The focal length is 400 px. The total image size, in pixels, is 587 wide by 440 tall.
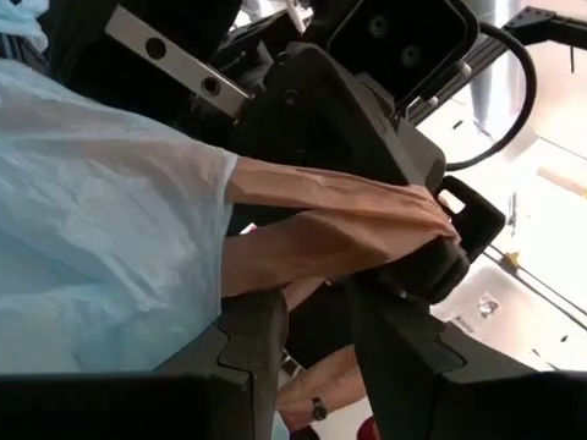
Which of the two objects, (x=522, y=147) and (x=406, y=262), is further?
(x=522, y=147)

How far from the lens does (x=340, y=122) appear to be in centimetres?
11.3

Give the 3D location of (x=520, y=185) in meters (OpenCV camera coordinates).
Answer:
(1.517, -0.234, 2.694)

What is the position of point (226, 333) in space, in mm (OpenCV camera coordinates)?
(-12, 20, 69)

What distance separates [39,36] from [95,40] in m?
0.98

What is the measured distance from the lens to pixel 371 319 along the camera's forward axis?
8.6cm

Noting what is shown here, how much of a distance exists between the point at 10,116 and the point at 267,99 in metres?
0.07

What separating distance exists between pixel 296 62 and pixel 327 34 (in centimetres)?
4.7

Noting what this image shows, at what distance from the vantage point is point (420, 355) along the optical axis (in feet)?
0.21

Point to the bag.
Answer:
(44, 256)

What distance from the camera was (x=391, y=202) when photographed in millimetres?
91

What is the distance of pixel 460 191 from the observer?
0.17 meters

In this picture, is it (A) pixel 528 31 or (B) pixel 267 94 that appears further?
(A) pixel 528 31

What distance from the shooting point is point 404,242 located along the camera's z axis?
85mm

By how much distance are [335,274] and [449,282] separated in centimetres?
2.4

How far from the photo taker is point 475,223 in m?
0.18

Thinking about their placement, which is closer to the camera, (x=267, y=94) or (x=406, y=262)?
(x=406, y=262)

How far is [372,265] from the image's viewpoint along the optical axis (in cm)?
8.7
